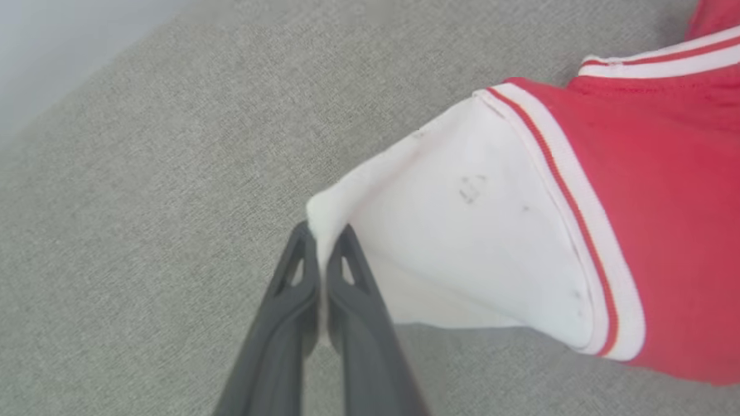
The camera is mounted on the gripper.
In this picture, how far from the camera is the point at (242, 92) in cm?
Approximately 24.4 centimetres
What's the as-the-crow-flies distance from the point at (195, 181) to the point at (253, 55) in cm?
Approximately 9.0 centimetres
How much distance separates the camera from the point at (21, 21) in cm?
Approximately 34.8 centimetres
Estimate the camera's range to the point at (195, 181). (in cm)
Approximately 23.0 centimetres
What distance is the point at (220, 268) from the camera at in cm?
Approximately 21.4 centimetres
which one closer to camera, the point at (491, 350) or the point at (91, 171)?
The point at (491, 350)
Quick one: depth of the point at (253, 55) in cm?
Approximately 25.2 centimetres
